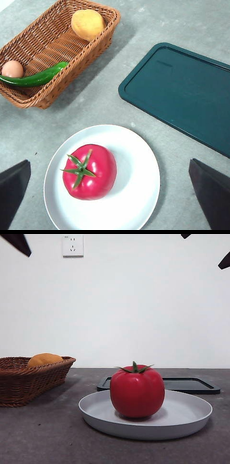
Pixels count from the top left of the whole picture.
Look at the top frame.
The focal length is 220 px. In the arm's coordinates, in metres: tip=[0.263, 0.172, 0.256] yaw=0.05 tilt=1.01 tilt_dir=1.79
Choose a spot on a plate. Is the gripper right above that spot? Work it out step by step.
Plate: at (137, 187)
Where the gripper would land: (150, 227)
Error right in the picture: about -0.014 m
Error up in the picture: about 0.054 m
Picture right, in the arm's axes = (cos(yaw), sin(yaw)) = (cos(0.05), sin(0.05)) = (0.999, 0.050)
Picture up, in the arm's axes = (-sin(yaw), cos(yaw)) = (-0.050, 0.999)
Move = error right * picture right + error up * picture up = -0.014 * (0.999, 0.050) + 0.054 * (-0.050, 0.999) = (-0.017, 0.053) m
New position = tip + move = (0.263, 0.172) + (-0.017, 0.053) = (0.246, 0.225) m
Length of the move = sqrt((-0.017)^2 + 0.053^2) = 0.056 m
Lined up (within 0.02 m)? 0.056 >= 0.02, so no
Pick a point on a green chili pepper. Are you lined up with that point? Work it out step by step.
Green chili pepper: at (31, 78)
Where the gripper would land: (150, 227)
Error right in the picture: about -0.214 m
Error up in the picture: about 0.277 m
Picture right, in the arm's axes = (cos(yaw), sin(yaw)) = (cos(0.05), sin(0.05)) = (0.999, 0.050)
Picture up, in the arm's axes = (-sin(yaw), cos(yaw)) = (-0.050, 0.999)
Move = error right * picture right + error up * picture up = -0.214 * (0.999, 0.050) + 0.277 * (-0.050, 0.999) = (-0.228, 0.266) m
New position = tip + move = (0.263, 0.172) + (-0.228, 0.266) = (0.035, 0.438) m
Length of the move = sqrt((-0.228)^2 + 0.266^2) = 0.350 m
Lined up (within 0.02 m)? 0.350 >= 0.02, so no
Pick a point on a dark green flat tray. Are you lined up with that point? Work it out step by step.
Dark green flat tray: at (202, 100)
Where the gripper would land: (150, 227)
Error right in the picture: about 0.112 m
Error up in the picture: about 0.196 m
Picture right, in the arm's axes = (cos(yaw), sin(yaw)) = (cos(0.05), sin(0.05)) = (0.999, 0.050)
Picture up, in the arm's axes = (-sin(yaw), cos(yaw)) = (-0.050, 0.999)
Move = error right * picture right + error up * picture up = 0.112 * (0.999, 0.050) + 0.196 * (-0.050, 0.999) = (0.102, 0.201) m
New position = tip + move = (0.263, 0.172) + (0.102, 0.201) = (0.365, 0.373) m
Length of the move = sqrt(0.102^2 + 0.201^2) = 0.225 m
Lined up (within 0.02 m)? 0.225 >= 0.02, so no
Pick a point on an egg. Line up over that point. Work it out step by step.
Egg: at (12, 68)
Where the gripper would land: (150, 227)
Error right in the picture: about -0.260 m
Error up in the picture: about 0.305 m
Picture right, in the arm's axes = (cos(yaw), sin(yaw)) = (cos(0.05), sin(0.05)) = (0.999, 0.050)
Picture up, in the arm's axes = (-sin(yaw), cos(yaw)) = (-0.050, 0.999)
Move = error right * picture right + error up * picture up = -0.260 * (0.999, 0.050) + 0.305 * (-0.050, 0.999) = (-0.275, 0.292) m
New position = tip + move = (0.263, 0.172) + (-0.275, 0.292) = (-0.012, 0.464) m
Length of the move = sqrt((-0.275)^2 + 0.292^2) = 0.401 m
Lined up to begin with (within 0.02 m)? 0.401 >= 0.02, so no
